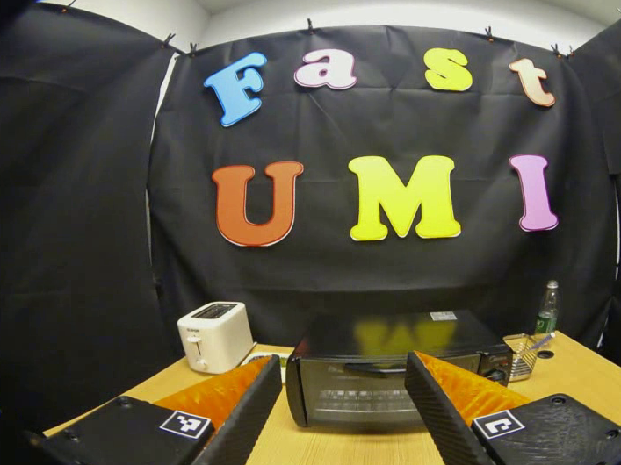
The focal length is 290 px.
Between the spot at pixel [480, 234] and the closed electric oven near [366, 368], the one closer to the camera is the closed electric oven near [366, 368].
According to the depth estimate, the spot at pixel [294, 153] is 859 millimetres from the camera.
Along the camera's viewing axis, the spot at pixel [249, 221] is 868 millimetres out.
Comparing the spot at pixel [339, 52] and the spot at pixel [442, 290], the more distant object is the spot at pixel [339, 52].
